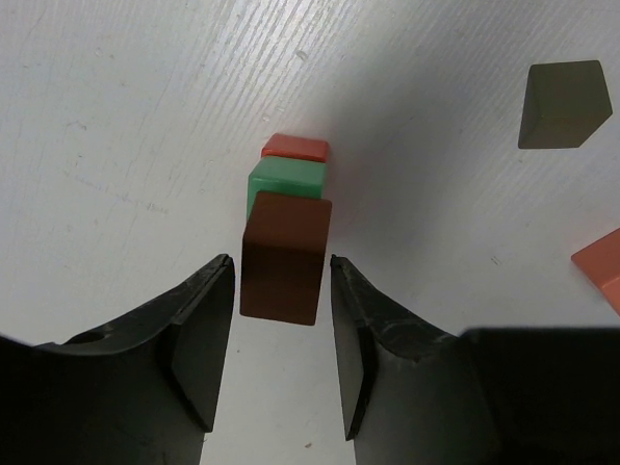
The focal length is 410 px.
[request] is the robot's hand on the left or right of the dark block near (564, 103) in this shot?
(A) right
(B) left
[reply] (B) left
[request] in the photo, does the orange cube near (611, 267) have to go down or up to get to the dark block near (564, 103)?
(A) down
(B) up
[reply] (B) up
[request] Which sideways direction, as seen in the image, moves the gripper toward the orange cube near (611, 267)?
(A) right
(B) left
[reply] (A) right
